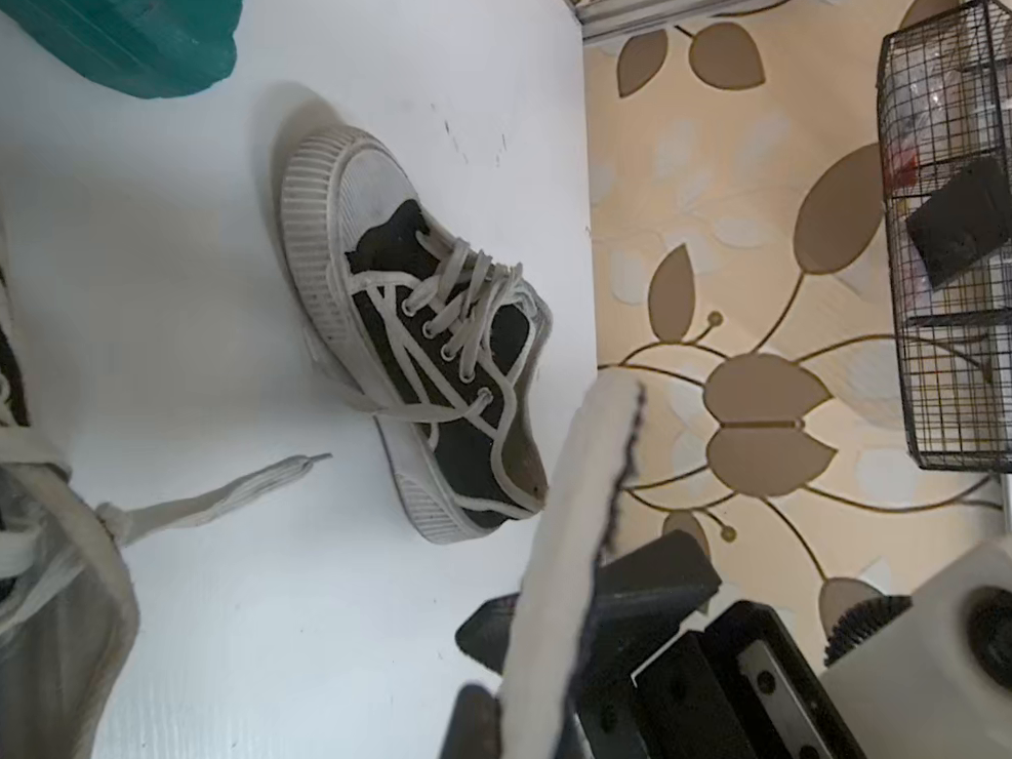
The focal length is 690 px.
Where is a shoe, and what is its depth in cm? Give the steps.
Position in the image: (430, 322)
Edges: (333, 373), (520, 270)
Apparent size = sqrt((520 - 333)^2 + (373 - 270)^2) = 213 px
Actual size: about 11.4 cm
Depth = focal length * actual size / apparent size = 690 * 11.4 / 213 = 36.9 cm
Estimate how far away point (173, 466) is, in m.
0.279
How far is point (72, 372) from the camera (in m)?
0.244
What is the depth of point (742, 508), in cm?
77.8
